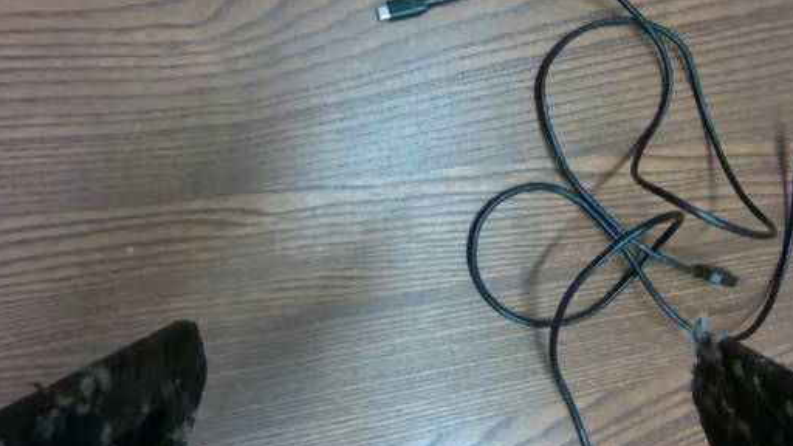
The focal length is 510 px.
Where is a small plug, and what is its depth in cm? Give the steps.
Pixel: (405, 6)
Edge pixels: (376, 13), (425, 3)
Apparent size = sqrt((425 - 376)^2 + (13 - 3)^2) = 50 px
Real size: about 3.1 cm
Depth = focal length * real size / apparent size = 510 * 3.1 / 50 = 31.6 cm
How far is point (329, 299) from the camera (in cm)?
29.8
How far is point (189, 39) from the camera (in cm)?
28.0
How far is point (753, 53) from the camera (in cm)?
39.1
